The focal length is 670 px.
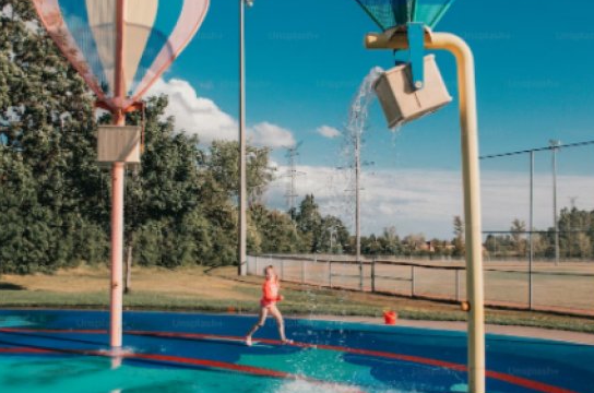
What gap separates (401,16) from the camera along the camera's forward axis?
353 inches

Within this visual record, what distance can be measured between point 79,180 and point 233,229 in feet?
107

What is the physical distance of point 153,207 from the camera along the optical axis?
2753cm

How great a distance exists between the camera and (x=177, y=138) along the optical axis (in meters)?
28.7

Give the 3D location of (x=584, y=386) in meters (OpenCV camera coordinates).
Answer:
(4.38, 2.90, 10.38)

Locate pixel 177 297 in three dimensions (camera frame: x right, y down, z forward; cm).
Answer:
(-457, 385, 2577)

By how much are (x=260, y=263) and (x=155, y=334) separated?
26620mm

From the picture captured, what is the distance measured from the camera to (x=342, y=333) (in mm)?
15665

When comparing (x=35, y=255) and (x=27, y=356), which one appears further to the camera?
(x=35, y=255)

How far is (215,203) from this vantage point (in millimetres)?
61303

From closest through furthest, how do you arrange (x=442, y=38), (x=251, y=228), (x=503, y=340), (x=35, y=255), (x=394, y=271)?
(x=442, y=38)
(x=503, y=340)
(x=35, y=255)
(x=394, y=271)
(x=251, y=228)

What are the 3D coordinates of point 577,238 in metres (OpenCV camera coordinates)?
(12.41, 1.85, 29.83)

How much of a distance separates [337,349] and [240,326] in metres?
4.01

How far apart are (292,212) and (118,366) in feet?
209

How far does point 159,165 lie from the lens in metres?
27.2

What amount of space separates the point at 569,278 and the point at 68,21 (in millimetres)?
44644

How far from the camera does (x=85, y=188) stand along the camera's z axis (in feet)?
88.4

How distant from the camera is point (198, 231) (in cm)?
4892

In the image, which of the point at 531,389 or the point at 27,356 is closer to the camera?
the point at 531,389

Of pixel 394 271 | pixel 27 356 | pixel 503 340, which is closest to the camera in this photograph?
pixel 27 356

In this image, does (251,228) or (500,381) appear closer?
(500,381)

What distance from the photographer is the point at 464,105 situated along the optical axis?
30.1 feet

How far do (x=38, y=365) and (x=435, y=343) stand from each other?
781cm
